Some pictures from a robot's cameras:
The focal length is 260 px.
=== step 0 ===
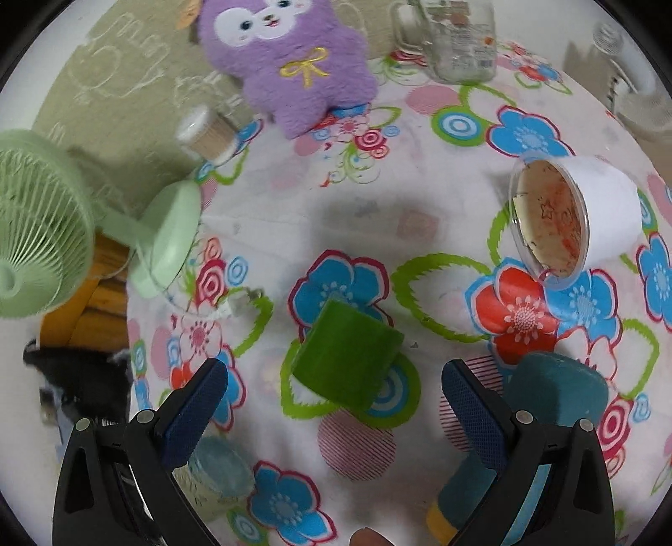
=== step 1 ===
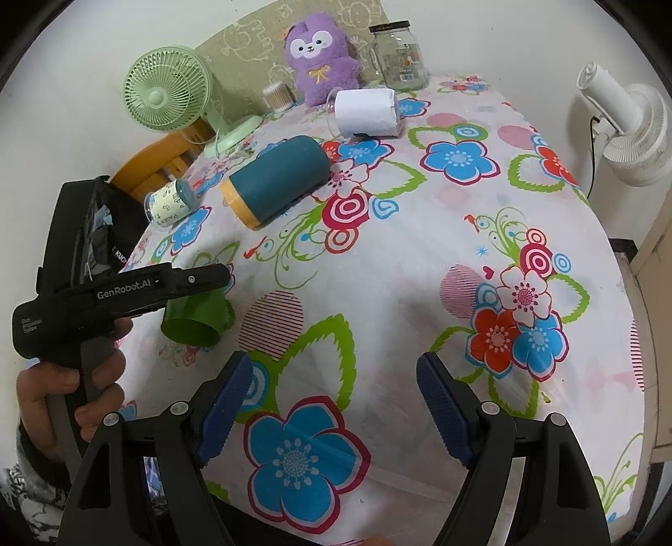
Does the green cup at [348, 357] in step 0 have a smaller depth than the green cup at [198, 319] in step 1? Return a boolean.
True
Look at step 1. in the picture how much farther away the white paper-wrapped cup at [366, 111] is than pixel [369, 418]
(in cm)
10.7 centimeters.
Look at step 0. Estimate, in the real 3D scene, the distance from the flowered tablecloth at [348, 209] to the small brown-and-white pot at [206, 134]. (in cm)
20.9 centimeters.
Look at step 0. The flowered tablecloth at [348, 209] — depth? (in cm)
19.4 centimeters.
